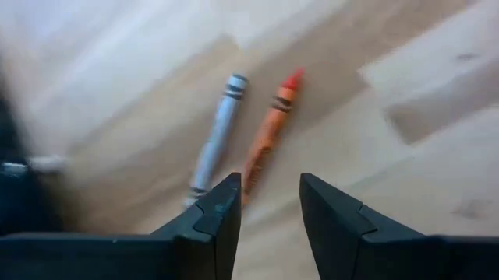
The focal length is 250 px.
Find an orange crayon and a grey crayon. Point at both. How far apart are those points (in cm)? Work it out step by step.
Orange crayon: pixel (268, 133), depth: about 13.6 cm
Grey crayon: pixel (217, 133), depth: about 14.3 cm
Difference across the image: about 2.9 cm
Depth difference = 14.3 - 13.6 = 0.7 cm
Straight-line distance = sqrt(difference across the image^2 + depth difference^2) = sqrt(2.9^2 + 0.7^2) = 3.0 cm
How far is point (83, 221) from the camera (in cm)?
17.5
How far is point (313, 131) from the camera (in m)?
0.131
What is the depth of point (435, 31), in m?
0.114
